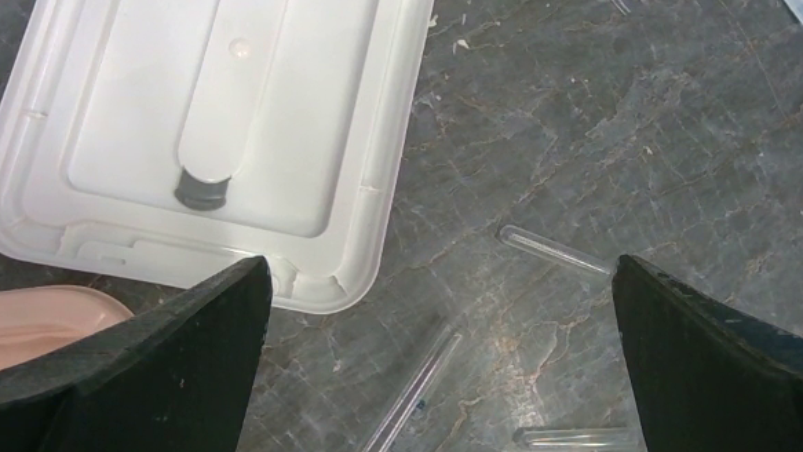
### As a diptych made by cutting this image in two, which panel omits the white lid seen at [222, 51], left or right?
Right.

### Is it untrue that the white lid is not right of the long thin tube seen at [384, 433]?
No.

